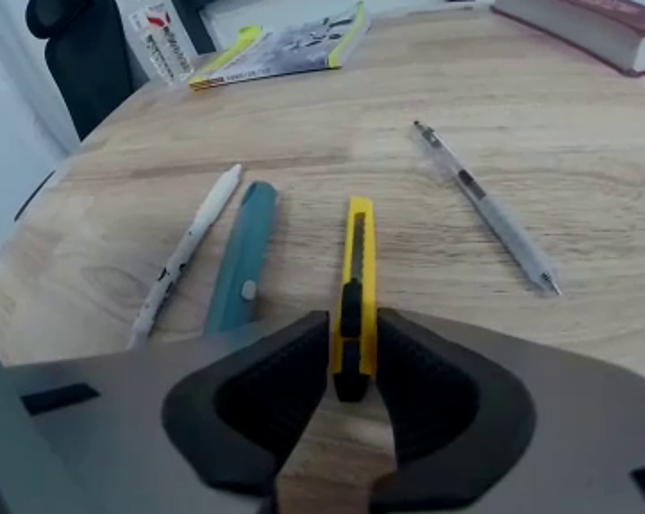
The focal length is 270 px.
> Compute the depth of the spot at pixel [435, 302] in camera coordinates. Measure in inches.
I'd say 4.6 inches.
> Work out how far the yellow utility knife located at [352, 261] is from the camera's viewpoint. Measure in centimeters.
Its depth is about 13.4 centimeters.
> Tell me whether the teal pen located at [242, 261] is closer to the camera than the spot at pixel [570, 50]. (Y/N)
Y
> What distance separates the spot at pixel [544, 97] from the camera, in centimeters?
14.7 centimeters or so.
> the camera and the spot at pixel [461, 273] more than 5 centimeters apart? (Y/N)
Y
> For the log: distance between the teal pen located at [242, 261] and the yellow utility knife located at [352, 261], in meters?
I'd say 0.055 meters.
